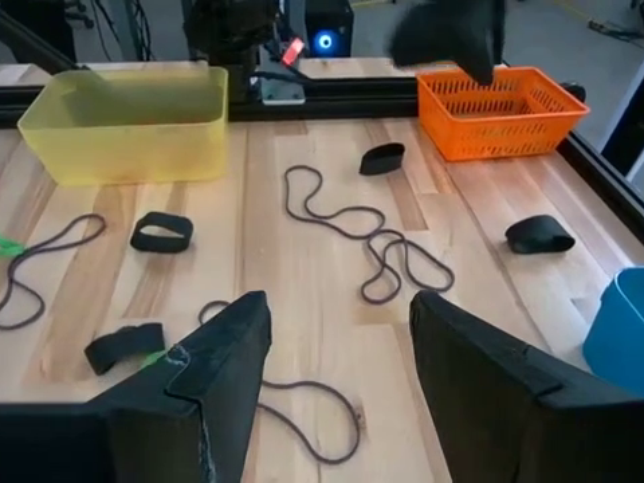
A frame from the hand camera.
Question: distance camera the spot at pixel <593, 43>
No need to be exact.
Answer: About 3.0 m

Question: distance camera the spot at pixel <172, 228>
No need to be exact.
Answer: About 0.3 m

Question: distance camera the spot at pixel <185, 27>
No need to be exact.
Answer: About 0.5 m

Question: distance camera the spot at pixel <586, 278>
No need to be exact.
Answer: About 0.4 m

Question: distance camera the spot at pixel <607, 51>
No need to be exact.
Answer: About 2.9 m

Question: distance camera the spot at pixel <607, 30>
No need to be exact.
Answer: About 3.2 m

